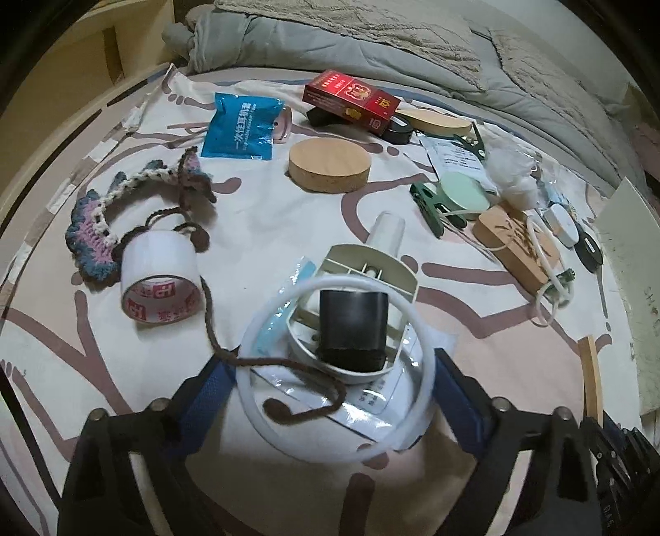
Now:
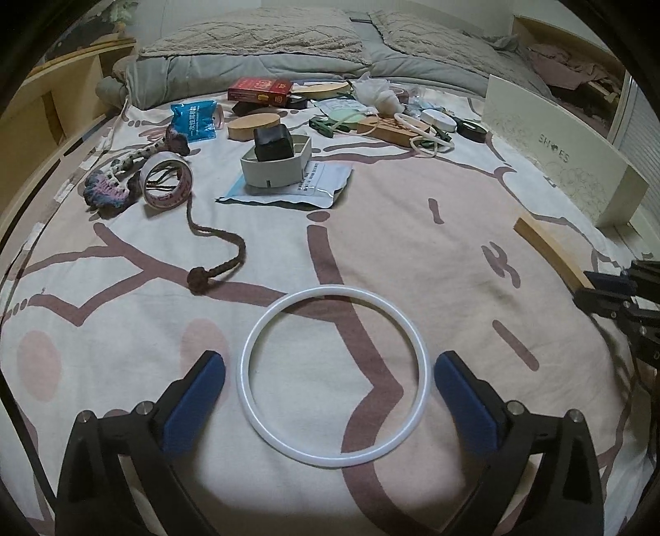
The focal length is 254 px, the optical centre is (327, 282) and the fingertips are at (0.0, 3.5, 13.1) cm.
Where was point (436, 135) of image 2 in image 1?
[561, 278]
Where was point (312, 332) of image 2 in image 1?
out of view
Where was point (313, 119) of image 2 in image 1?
[418, 182]
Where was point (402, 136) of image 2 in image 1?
[531, 278]
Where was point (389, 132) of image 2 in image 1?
[518, 262]
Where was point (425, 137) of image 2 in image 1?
[552, 284]
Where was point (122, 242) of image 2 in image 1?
[102, 362]
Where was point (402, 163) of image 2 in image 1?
[517, 340]
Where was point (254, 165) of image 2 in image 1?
[309, 357]
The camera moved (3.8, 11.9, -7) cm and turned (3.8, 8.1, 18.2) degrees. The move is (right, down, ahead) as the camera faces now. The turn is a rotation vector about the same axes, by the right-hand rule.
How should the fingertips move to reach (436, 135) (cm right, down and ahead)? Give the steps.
Same point in image 1: (561, 278)
Lens distortion: too large to triangulate
Depth by eye ≈ 24.4 cm
Right of the camera ≈ 12.9 cm
Down from the camera ≈ -17.4 cm
Offset = (right, down, depth) − fingertips = (12.9, -17.4, 24.4) − (0.0, 3.5, 13.1) = (12.9, -20.9, 11.3) cm
If I closed now, would that point be between the fingertips? no
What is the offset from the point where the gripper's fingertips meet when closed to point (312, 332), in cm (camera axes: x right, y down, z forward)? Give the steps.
Same point in image 1: out of view, so can't triangulate
Depth by eye ≈ 11.2 cm
Right of the camera = (x − centre x) × depth / focal length = (312 − 327) × 11.2 / 254 = -0.7 cm
Down from the camera = (y − centre y) × depth / focal length = (332 − 282) × 11.2 / 254 = 2.2 cm
Offset = (right, down, depth) − fingertips = (-0.7, 2.2, 11.2) − (0.0, 3.5, 13.1) = (-0.7, -1.3, -1.9) cm
If I closed now, would that point be between the fingertips? maybe
